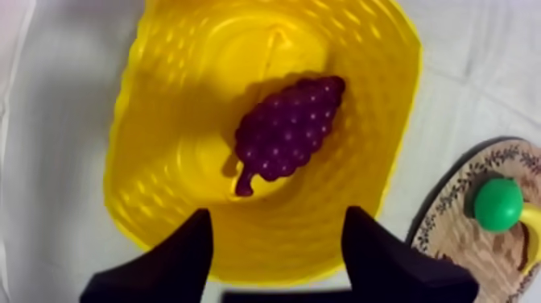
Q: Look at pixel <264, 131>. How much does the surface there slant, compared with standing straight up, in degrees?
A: 73
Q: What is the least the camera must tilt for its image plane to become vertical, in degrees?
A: 80
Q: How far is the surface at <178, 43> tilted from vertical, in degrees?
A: 9
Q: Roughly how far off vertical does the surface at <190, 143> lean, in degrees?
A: 82
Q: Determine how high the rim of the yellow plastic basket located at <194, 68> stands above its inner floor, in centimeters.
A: 10.9
